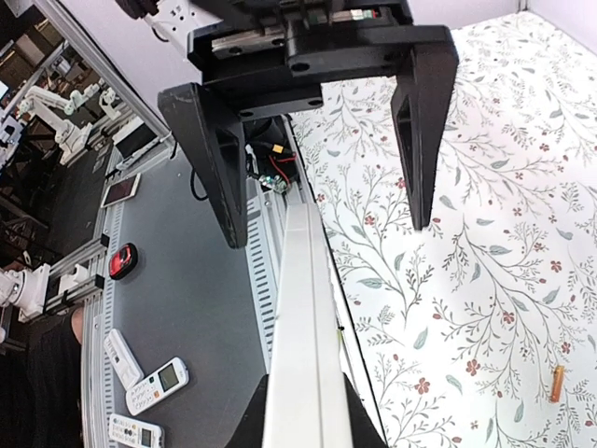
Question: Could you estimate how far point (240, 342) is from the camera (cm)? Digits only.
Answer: 43.0

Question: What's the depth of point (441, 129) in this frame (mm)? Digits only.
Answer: 119

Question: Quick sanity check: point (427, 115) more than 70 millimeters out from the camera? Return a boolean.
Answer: true

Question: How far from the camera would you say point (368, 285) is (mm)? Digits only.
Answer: 405

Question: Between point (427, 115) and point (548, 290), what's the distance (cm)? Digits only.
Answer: 34.2

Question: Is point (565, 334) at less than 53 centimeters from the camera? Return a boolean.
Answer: true

